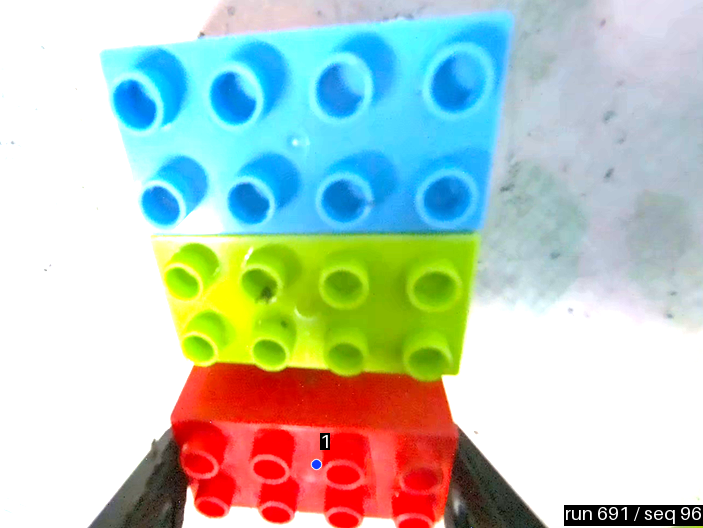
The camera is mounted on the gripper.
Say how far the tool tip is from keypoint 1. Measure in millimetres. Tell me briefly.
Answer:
Distance from the claw tips to keypoint 1 is estimated at 13 millimeters.
